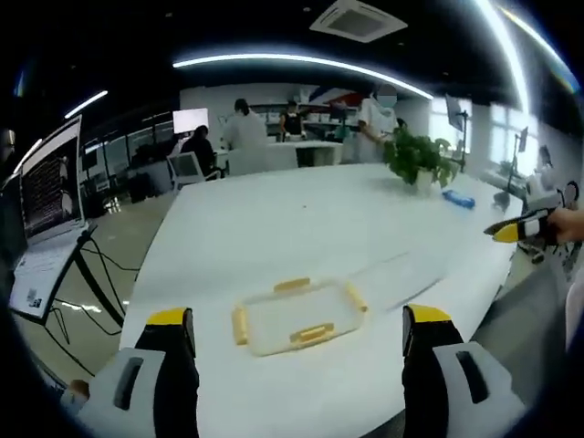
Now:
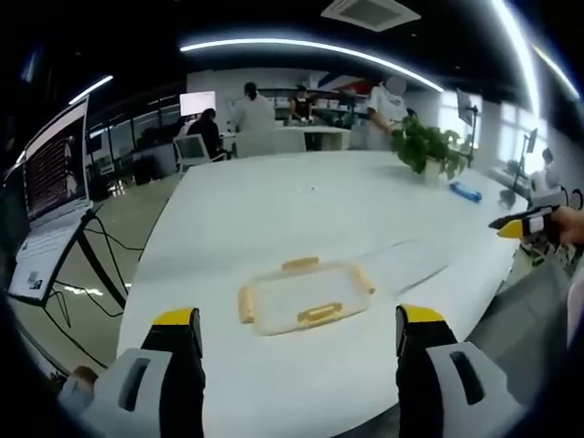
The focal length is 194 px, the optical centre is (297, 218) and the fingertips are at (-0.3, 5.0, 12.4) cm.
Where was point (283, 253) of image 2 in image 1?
[276, 273]
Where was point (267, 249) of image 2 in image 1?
[261, 268]
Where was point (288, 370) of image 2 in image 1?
[283, 390]
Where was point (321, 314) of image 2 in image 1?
[313, 334]
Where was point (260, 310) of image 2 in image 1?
[253, 332]
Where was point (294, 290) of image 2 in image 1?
[286, 311]
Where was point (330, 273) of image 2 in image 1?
[322, 293]
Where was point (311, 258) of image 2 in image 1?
[303, 279]
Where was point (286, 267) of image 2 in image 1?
[278, 289]
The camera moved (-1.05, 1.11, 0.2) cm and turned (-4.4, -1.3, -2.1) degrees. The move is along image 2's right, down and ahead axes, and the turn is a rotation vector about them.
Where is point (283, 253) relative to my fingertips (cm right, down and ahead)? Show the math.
In image 1: (276, 273)
Lens distortion: small
Without the rotation = (276, 273) rotated by (4.4, 1.3, 2.1) degrees = (279, 256)
Shift in x = 279 − 283 = -4 px, too small to triangulate
Depth by eye ≈ 37.0 cm
Right of the camera ≈ -2.8 cm
Down from the camera ≈ 6.6 cm
From the fingertips = (right, down, depth) − fingertips = (-2.8, 6.6, 37.0) − (-0.3, 5.0, 12.4) = (-2.5, 1.6, 24.6) cm
Between the fingers? no
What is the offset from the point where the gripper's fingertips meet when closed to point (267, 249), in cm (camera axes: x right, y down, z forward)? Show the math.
In image 1: (261, 268)
Lens distortion: small
Without the rotation = (261, 268) rotated by (4.4, 1.3, 2.1) degrees = (265, 251)
Shift in x = 265 − 267 = -2 px, too small to triangulate
Depth by eye ≈ 37.8 cm
Right of the camera ≈ -6.0 cm
Down from the camera ≈ 6.1 cm
From the fingertips = (right, down, depth) − fingertips = (-6.0, 6.1, 37.8) − (-0.3, 5.0, 12.4) = (-5.7, 1.1, 25.4) cm
Between the fingers? no
